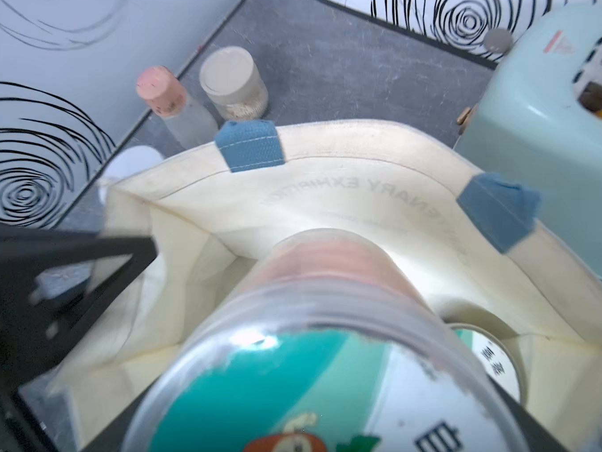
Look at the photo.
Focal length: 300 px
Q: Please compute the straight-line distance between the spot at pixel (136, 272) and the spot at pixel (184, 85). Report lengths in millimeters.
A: About 411 mm
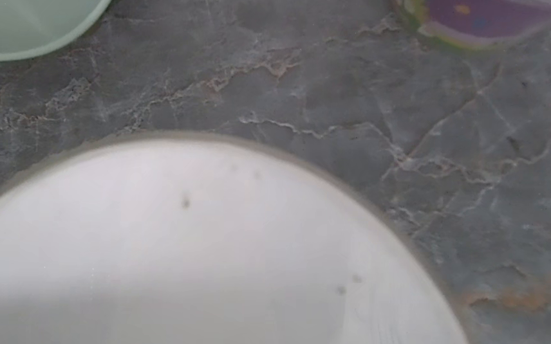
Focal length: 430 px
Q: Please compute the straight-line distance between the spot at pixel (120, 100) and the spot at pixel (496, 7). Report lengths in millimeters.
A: About 124 mm
